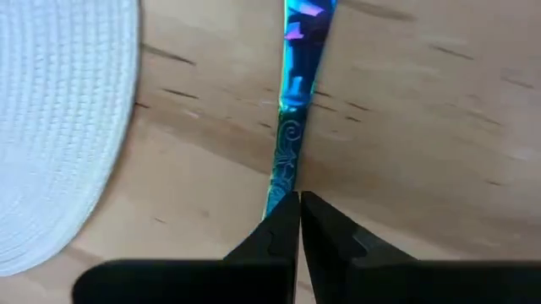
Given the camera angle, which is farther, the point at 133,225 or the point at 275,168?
the point at 133,225

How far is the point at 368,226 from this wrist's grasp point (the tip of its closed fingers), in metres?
0.03

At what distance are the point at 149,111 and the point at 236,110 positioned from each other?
3.8cm

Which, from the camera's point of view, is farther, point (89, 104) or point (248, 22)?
point (89, 104)

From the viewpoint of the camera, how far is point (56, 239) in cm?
14.6

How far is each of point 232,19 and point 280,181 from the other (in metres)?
0.06

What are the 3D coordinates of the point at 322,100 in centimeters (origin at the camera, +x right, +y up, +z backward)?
(1.8, 1.9, -9.7)

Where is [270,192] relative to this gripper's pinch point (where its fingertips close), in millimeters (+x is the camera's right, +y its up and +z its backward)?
(-11, 2, -4)

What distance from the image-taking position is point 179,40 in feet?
0.33

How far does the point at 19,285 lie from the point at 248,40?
0.690 feet

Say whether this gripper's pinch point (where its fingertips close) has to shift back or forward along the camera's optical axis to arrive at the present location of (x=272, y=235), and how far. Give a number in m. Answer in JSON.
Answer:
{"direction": "back", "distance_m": 0.041}

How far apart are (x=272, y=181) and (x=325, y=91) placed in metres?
0.04

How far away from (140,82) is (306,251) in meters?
0.09

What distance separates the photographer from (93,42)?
0.10 meters

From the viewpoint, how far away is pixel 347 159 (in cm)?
10.2

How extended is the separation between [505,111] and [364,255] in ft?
0.23

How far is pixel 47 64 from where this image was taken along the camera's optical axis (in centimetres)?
11.2

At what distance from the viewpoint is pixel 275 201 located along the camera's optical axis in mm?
114

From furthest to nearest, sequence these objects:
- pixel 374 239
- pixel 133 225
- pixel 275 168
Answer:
pixel 133 225, pixel 275 168, pixel 374 239

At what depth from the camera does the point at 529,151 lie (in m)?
0.09

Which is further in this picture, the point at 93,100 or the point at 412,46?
the point at 93,100

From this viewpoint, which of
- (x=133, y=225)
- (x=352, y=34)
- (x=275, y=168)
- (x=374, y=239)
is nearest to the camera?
(x=374, y=239)

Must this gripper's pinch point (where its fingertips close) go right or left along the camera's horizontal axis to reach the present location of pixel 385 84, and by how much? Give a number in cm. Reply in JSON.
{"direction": "right", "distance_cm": 2.7}

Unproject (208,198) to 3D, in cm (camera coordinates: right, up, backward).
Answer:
(-2.8, -2.0, -12.2)

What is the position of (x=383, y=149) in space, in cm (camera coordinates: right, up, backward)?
(4.0, 0.1, -9.8)

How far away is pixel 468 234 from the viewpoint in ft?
0.33

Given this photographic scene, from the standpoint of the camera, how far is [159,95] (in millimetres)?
110
